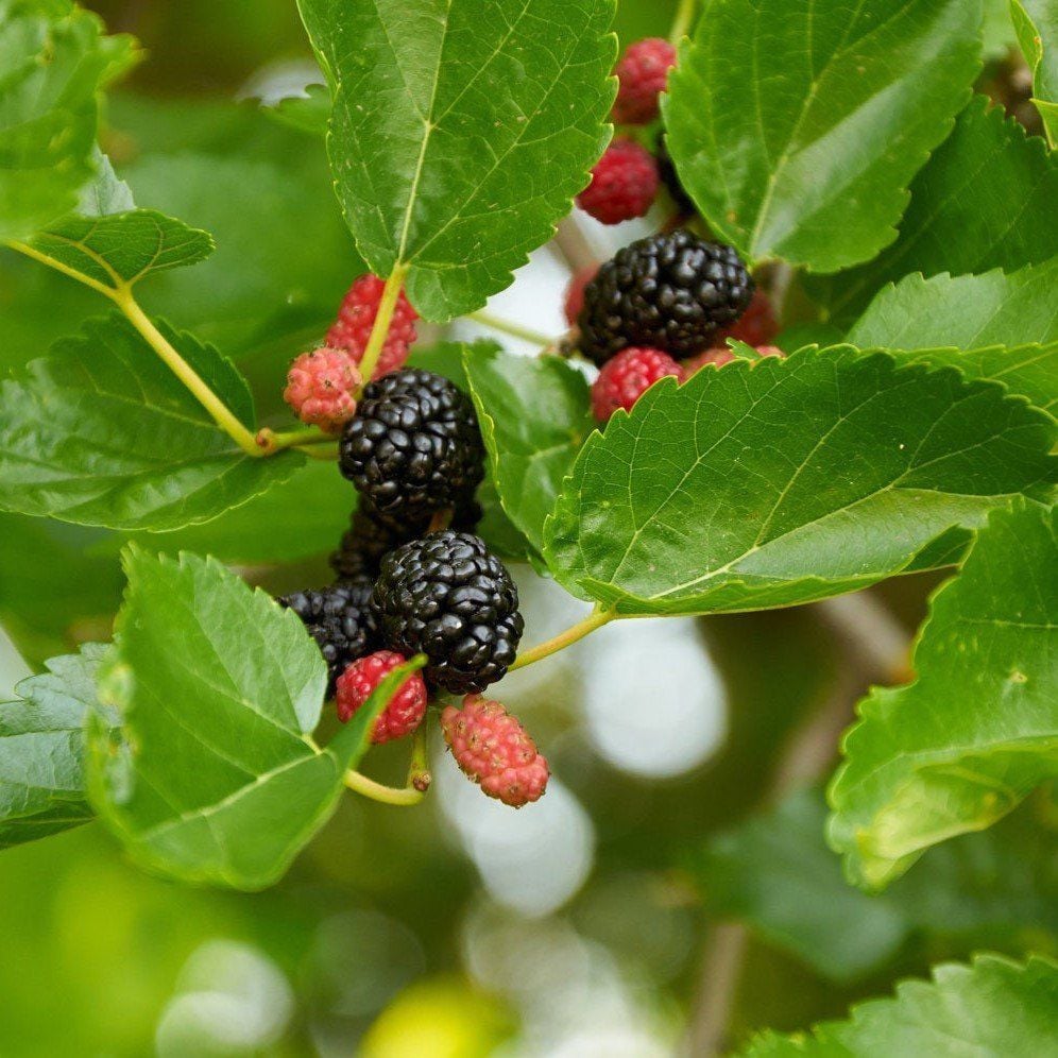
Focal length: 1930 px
| gripper opening for the broad green leaf at (216, 727) | 4cm |
| the cluster of berries at (411, 552) longest visible dimension | 7cm |
| depth of the unripe red mulberry at (495, 751) | 24cm |
| Distance (the unripe red mulberry at (495, 751), the green stem at (154, 343)) | 7cm |
| gripper opening for the unripe red mulberry at (495, 751) | 1cm |
